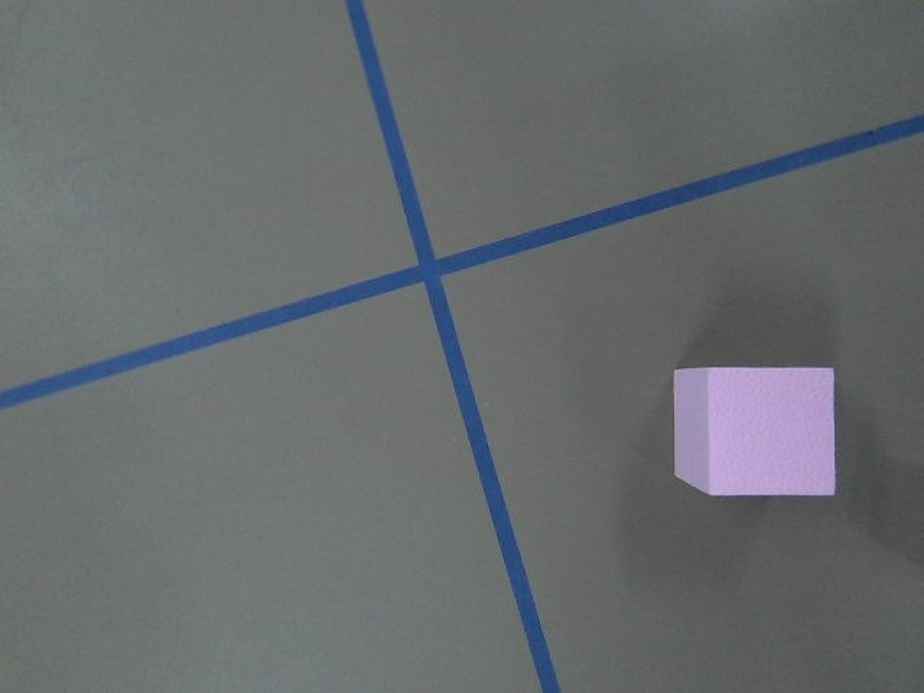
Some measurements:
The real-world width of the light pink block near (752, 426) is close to 7.9 centimeters.
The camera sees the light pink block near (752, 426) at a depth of 32.0 centimeters.
